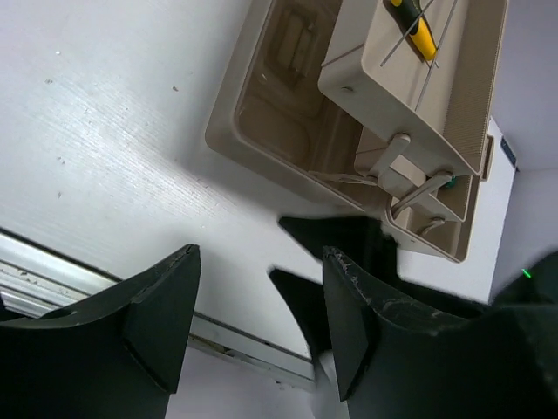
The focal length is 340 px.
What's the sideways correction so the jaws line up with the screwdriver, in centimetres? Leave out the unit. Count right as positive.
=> +13.0
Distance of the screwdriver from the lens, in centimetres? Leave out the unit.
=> 29.6
